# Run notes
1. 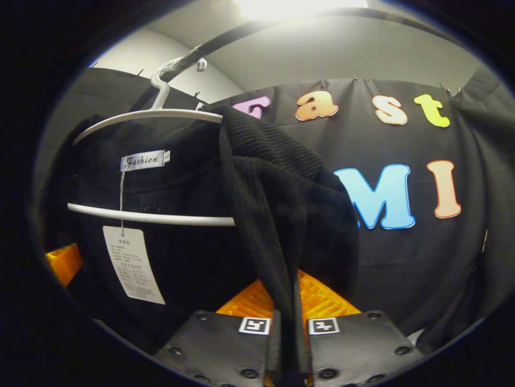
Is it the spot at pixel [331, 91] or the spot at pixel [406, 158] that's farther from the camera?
the spot at pixel [331, 91]
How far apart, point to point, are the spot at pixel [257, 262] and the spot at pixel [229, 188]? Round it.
approx. 5 cm
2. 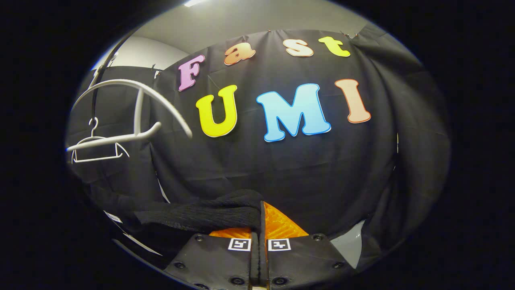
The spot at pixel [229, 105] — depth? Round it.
approx. 67 cm
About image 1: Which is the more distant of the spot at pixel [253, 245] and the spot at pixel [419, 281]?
the spot at pixel [419, 281]
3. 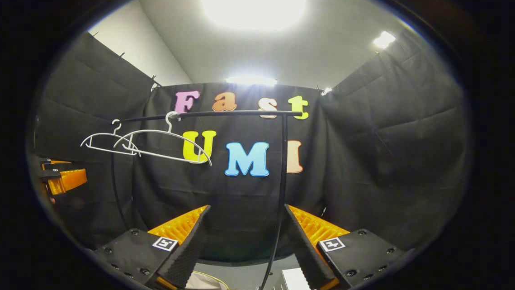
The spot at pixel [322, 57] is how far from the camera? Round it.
approx. 190 cm
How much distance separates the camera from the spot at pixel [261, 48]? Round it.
approx. 187 cm
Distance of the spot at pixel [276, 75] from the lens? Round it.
approx. 259 cm
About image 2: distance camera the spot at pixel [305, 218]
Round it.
approx. 62 cm
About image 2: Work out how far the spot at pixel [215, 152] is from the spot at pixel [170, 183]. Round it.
approx. 46 cm
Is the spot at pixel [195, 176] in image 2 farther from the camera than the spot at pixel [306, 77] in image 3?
no
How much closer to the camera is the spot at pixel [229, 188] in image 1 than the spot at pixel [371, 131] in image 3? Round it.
55 cm
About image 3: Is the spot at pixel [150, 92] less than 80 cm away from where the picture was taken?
no
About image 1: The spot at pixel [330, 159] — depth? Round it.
approx. 69 cm
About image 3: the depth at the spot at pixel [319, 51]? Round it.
approx. 175 cm
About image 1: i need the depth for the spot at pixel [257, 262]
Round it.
approx. 9 cm
